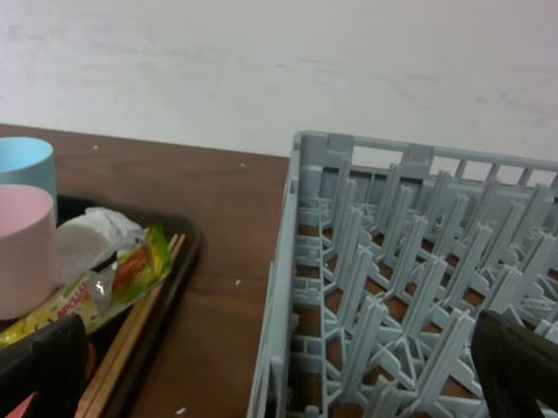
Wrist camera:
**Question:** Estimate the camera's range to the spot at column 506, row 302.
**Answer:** Around 306 millimeters.

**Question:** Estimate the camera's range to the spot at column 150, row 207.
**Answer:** Around 448 millimeters.

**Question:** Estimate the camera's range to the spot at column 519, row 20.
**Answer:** Around 497 millimeters.

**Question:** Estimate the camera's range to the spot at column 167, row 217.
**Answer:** Around 427 millimeters.

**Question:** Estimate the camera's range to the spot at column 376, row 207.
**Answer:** Around 448 millimeters.

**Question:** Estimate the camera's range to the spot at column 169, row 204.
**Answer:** Around 455 millimeters.

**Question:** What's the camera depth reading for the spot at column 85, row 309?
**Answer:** Around 280 millimeters.

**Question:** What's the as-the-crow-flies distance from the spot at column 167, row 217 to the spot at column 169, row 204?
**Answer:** Around 32 millimeters.

